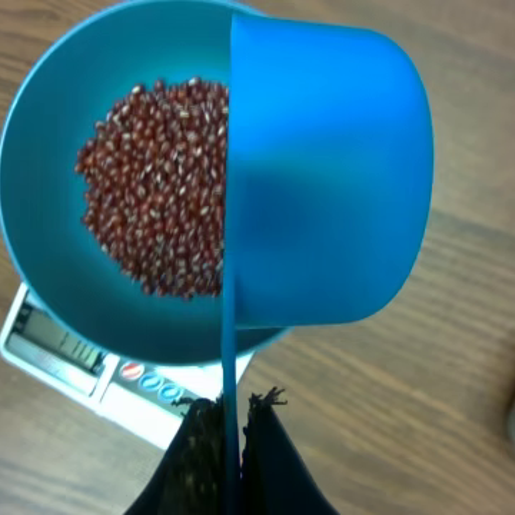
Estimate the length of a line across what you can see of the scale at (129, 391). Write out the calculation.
Real size ≈ 12.3 cm
Edge pixels: (4, 329), (175, 400)
Size in the image = √((175 - 4)² + (400 - 329)²) = 185 px
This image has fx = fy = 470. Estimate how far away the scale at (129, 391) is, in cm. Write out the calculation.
Distance from the camera = focal length × real size / size in the image = 470 × 12.3 / 185 = 31.2 cm
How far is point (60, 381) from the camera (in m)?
0.303
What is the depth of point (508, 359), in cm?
29.9
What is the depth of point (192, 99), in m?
0.253
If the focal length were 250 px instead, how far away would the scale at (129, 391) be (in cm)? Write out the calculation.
Distance from the camera = focal length × real size / size in the image = 250 × 12.3 / 185 = 16.6 cm
